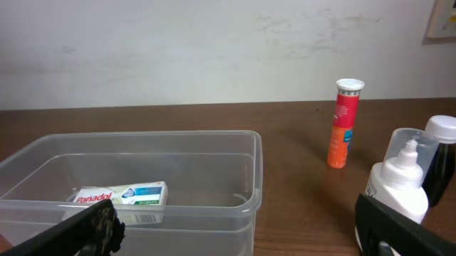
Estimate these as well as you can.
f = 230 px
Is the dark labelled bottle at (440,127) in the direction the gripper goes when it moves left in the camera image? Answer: no
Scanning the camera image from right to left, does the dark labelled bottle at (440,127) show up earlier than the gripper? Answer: yes
